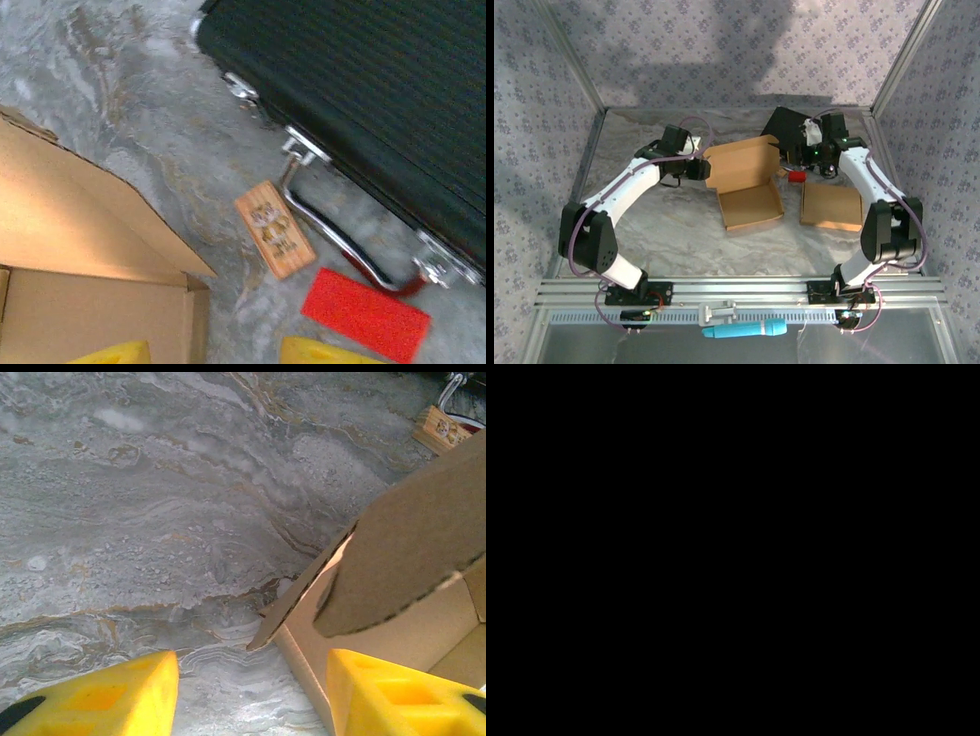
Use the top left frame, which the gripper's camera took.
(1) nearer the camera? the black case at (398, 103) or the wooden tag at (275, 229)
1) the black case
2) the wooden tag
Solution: 1) the black case
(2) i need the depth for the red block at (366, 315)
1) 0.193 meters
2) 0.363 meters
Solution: 1) 0.193 meters
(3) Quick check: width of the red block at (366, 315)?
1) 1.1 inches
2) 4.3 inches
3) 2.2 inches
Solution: 1) 1.1 inches
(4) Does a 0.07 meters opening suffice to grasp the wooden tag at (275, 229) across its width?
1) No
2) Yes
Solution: 2) Yes
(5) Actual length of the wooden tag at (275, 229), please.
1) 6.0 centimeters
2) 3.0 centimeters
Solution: 1) 6.0 centimeters
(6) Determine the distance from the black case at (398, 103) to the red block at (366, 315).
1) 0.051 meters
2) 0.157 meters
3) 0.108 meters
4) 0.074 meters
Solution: 3) 0.108 meters
